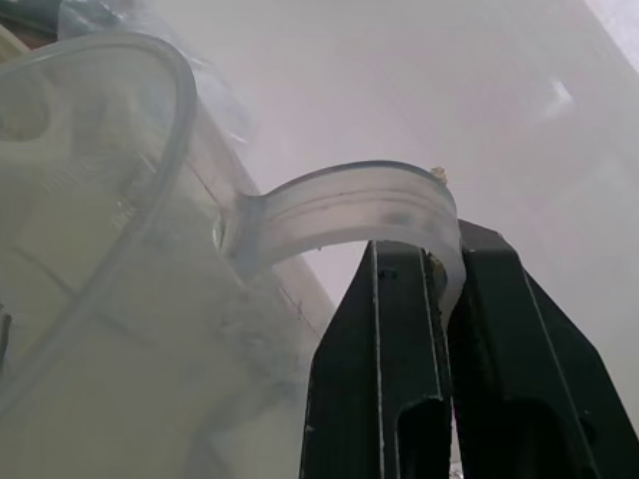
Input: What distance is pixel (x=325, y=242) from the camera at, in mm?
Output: Approximately 80 millimetres
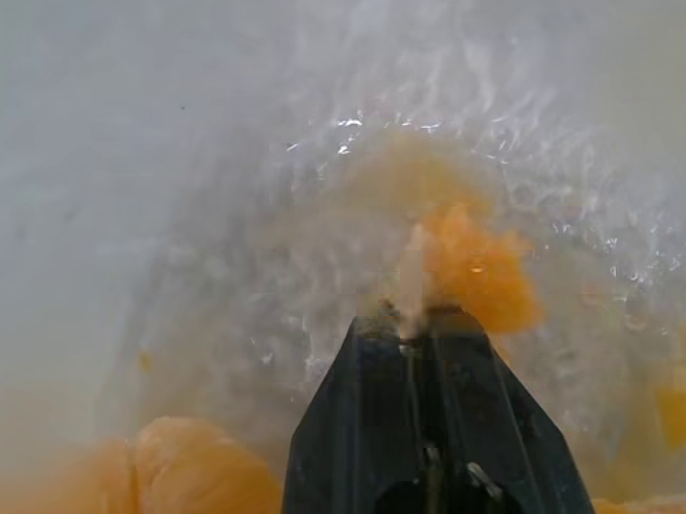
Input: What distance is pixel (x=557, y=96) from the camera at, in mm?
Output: Approximately 137 millimetres
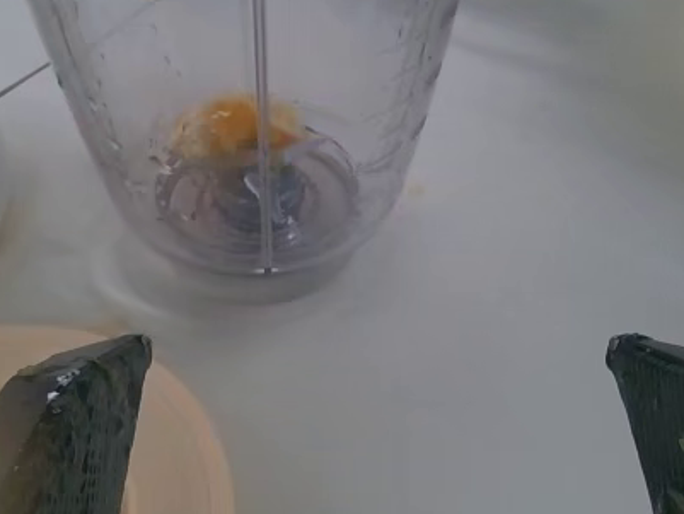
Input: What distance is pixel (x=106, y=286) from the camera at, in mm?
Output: Approximately 233 millimetres
